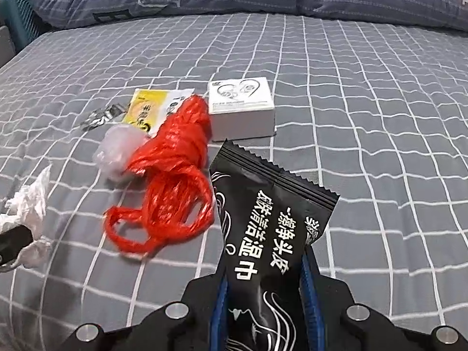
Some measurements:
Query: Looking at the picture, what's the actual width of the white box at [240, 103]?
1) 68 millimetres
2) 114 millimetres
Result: 1
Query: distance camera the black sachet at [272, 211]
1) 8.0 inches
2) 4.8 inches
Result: 2
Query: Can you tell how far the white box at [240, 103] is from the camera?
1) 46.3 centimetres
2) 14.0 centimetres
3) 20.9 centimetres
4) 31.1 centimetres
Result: 4
